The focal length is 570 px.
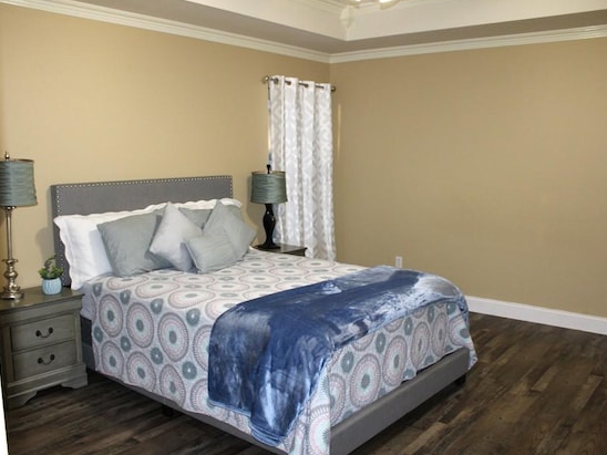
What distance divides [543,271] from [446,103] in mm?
1730

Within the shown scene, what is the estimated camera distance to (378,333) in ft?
9.54

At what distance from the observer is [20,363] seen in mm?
3258

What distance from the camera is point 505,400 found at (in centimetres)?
349

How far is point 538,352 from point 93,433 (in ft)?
10.3

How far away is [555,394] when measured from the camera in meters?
3.57

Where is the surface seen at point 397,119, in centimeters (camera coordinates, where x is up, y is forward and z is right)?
(107, 566, 92)

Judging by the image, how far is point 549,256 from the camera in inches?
193

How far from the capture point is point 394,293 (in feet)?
10.4

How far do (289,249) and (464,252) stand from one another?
166cm

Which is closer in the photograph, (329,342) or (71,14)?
(329,342)

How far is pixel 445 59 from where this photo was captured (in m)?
5.27

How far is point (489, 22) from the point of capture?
4.49m

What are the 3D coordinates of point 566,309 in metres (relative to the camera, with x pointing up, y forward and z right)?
(-0.69, 4.89, 2.22)

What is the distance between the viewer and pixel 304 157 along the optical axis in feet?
18.6

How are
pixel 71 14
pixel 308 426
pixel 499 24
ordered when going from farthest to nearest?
1. pixel 499 24
2. pixel 71 14
3. pixel 308 426

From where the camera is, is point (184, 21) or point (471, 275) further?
point (471, 275)

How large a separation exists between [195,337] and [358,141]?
3558mm

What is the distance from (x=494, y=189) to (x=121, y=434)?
368 cm

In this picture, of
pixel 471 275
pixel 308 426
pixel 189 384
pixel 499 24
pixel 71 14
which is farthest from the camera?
pixel 471 275

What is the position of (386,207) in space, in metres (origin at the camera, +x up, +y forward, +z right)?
(0.20, 5.85, 0.84)

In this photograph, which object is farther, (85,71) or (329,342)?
(85,71)

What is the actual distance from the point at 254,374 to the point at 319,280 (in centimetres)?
104
